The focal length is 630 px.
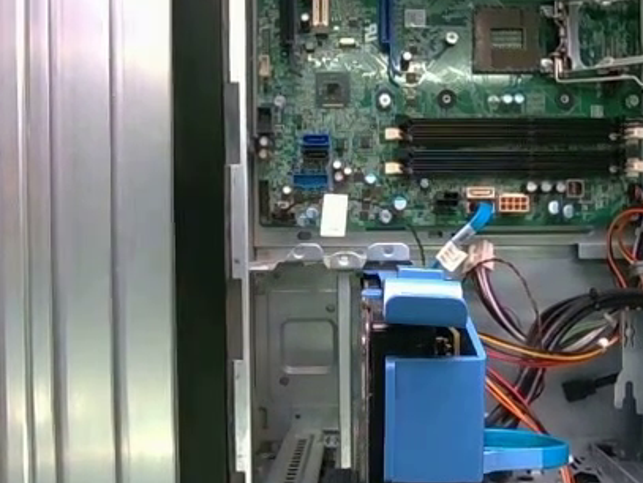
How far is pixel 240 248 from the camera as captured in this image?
247 mm

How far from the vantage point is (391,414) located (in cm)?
12.0

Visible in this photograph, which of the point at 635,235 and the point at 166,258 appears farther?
the point at 166,258

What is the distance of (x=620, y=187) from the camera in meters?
0.383

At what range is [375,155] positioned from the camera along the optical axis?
15.44 inches

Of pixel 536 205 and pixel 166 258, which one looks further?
pixel 166 258

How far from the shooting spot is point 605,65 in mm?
368

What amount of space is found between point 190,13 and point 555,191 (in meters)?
0.246

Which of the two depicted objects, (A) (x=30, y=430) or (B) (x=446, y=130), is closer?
(B) (x=446, y=130)

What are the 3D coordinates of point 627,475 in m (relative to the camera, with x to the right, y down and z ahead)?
(0.172, 0.132, 0.332)

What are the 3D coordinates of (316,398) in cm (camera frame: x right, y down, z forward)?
(-0.3, 10.3, 40.9)

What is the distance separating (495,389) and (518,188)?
0.423ft

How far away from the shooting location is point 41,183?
429mm

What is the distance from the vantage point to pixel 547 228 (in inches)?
15.41

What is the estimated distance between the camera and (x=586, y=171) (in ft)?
1.245

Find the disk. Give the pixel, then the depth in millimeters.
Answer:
(432, 398), 120 millimeters

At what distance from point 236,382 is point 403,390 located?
0.138 m

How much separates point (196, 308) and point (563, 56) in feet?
0.919
